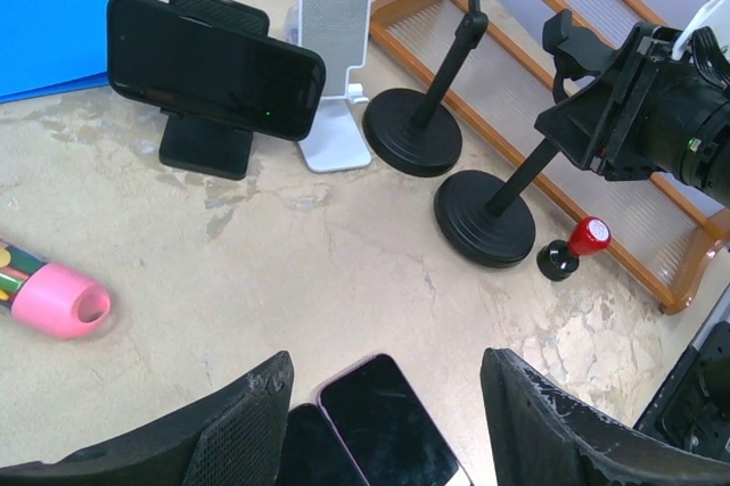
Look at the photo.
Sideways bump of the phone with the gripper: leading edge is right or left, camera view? left
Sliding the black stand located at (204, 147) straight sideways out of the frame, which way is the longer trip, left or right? right
